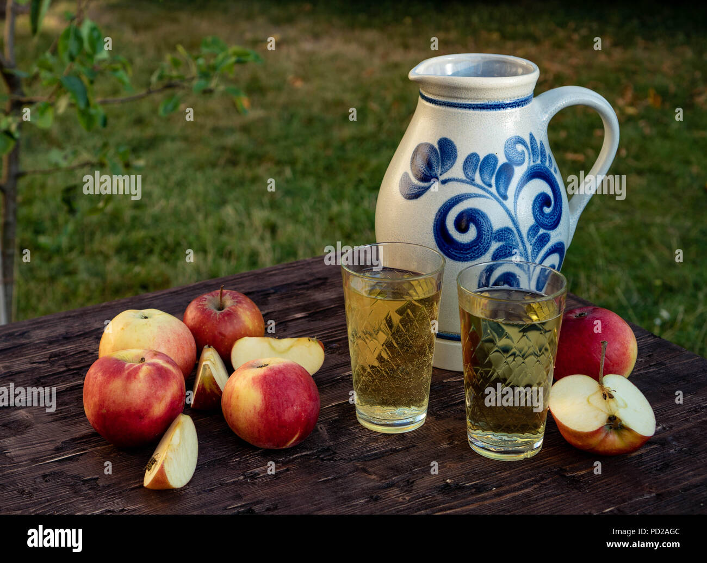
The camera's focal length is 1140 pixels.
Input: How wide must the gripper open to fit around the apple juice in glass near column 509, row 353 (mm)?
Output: approximately 62 mm
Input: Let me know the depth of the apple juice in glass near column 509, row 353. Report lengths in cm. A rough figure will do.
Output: approximately 77 cm
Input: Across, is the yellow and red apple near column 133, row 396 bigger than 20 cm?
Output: no
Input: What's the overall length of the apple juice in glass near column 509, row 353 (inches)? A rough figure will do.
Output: approximately 5 in
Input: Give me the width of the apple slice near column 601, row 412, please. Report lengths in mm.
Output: approximately 76 mm
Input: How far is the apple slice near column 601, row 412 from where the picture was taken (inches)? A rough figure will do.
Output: approximately 31 in
